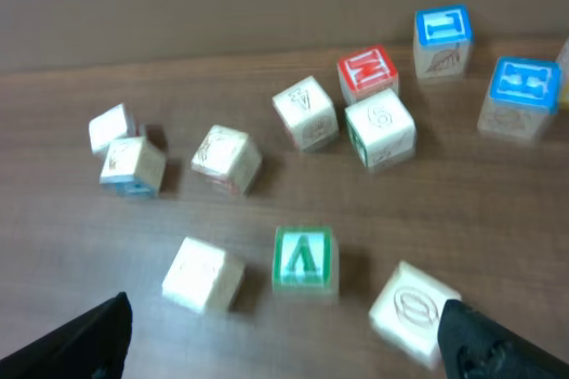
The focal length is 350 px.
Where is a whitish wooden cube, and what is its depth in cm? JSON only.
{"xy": [405, 313], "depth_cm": 15.7}
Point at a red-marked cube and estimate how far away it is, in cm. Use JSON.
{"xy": [369, 75], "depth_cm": 21.7}
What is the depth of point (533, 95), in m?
0.183
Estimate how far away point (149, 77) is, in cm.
32.7
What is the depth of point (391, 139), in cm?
19.9
